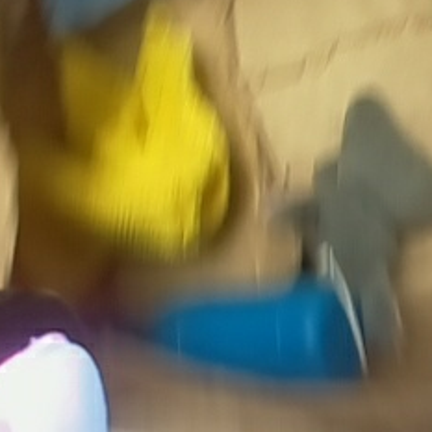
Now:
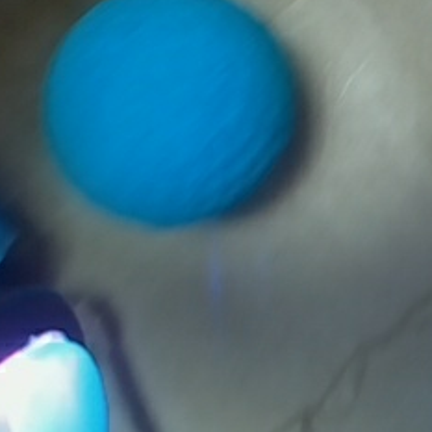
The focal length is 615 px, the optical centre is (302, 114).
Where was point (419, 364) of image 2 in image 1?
[359, 54]
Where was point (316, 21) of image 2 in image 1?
out of view
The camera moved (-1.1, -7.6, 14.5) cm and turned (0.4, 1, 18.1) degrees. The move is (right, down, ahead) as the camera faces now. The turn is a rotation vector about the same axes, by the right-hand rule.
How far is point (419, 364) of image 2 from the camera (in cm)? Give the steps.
In image 1: (359, 54)
Lens distortion: small
Without the rotation = (359, 54) rotated by (-0.4, -1, -18.1) degrees = (328, 45)
Shift in y = 45 - 364 = -319 px
Pixels from centre = 45 - 114 = -69 px
Depth = (focal length * move down - pixels from centre * move ahead) / shift = (615 * (-7.6) - (-69) * 14.5) / (-319) = (-4674 - (-1000.5)) / (-319) = -3673.5 / (-319) = 11.5 cm
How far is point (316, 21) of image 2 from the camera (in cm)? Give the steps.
In image 1: out of view, so can't triangulate
Depth by eye: about 12.2 cm
